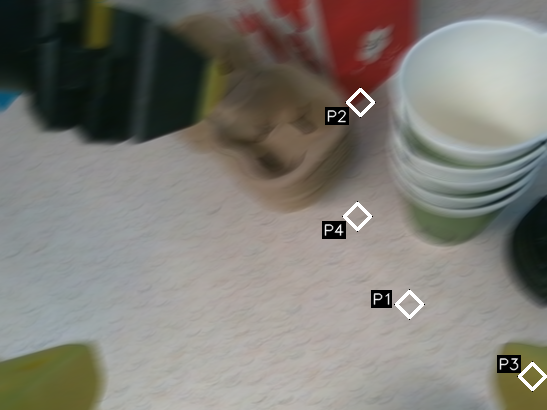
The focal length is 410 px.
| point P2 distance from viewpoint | 43.6 centimeters. |
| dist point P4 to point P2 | 13.4 centimeters. |
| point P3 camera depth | 7.7 centimeters. |
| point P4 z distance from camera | 38.3 centimeters. |
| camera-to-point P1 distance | 33.7 centimeters. |
